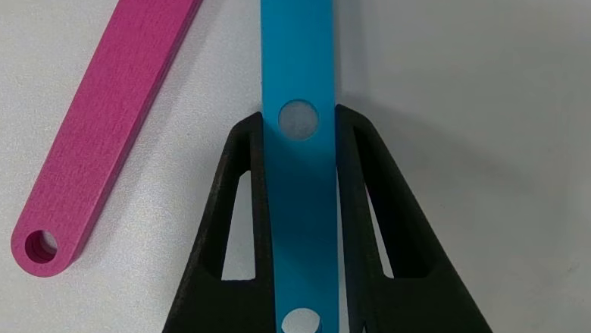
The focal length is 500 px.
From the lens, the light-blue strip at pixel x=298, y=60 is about 12.4 centimetres away.
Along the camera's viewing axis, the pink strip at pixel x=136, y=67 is 12.5 centimetres out.
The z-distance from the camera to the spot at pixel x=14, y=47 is 13.0 centimetres.
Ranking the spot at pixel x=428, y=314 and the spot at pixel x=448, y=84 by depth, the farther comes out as the spot at pixel x=448, y=84.
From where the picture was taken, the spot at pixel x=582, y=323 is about 14.0 centimetres away.
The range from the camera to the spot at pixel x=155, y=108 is 13.3 centimetres.
